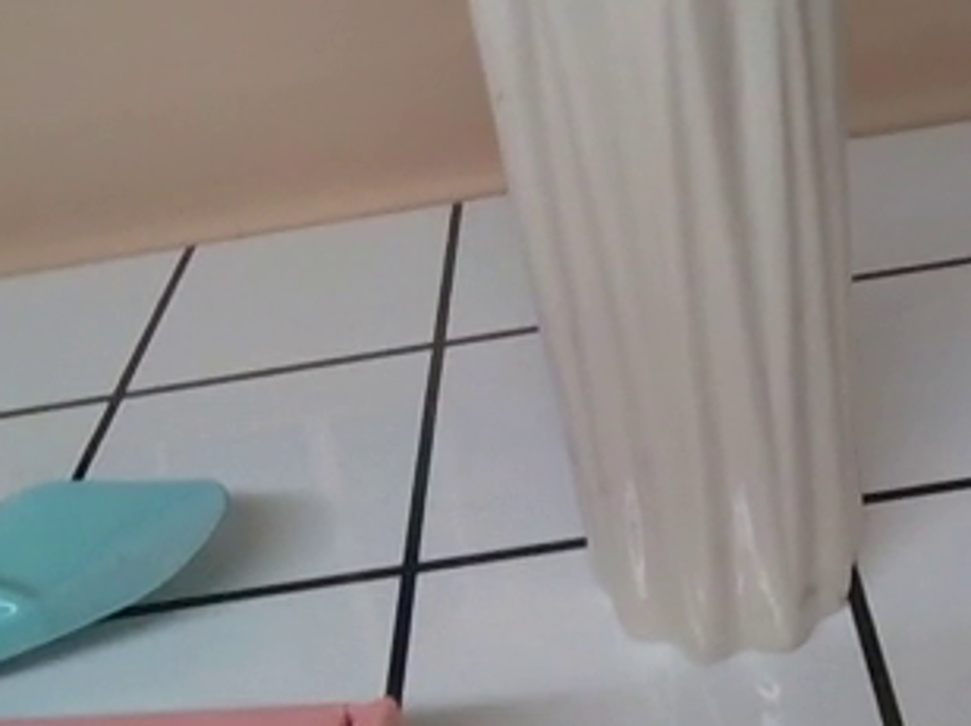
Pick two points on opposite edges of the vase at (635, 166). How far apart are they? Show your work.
Physical size ≈ 5.6 cm
Edges: (507, 182), (844, 142)
Apparent size = √((844 − 507)² + (182 − 142)²) = 339 px
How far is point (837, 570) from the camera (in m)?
0.252
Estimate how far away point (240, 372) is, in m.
0.377
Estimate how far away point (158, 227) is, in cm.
48.2
